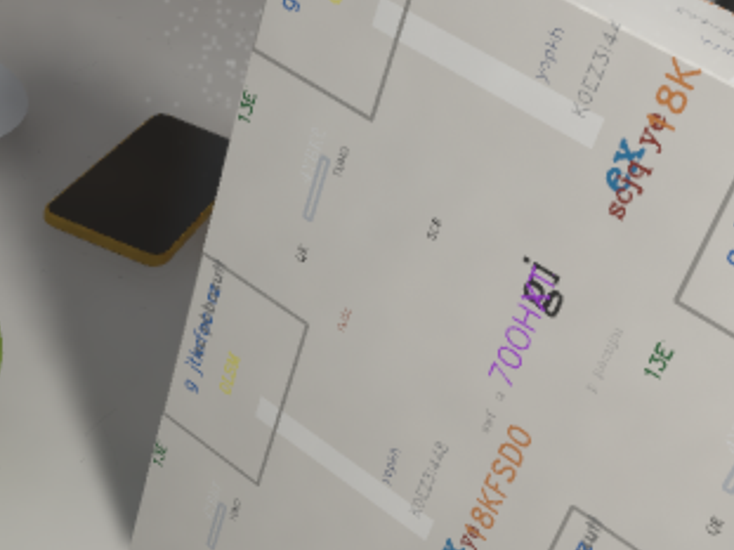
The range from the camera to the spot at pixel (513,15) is 34 cm.
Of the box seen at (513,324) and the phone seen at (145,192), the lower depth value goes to the box.
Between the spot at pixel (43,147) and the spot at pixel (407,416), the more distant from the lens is the spot at pixel (43,147).
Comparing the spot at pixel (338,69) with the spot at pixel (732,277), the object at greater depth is the spot at pixel (338,69).
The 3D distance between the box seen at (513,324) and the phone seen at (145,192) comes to 41 cm.
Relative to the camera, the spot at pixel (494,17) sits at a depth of 34 cm.
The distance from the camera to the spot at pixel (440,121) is 37 cm.
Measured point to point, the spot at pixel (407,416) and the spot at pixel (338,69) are 12 cm apart.
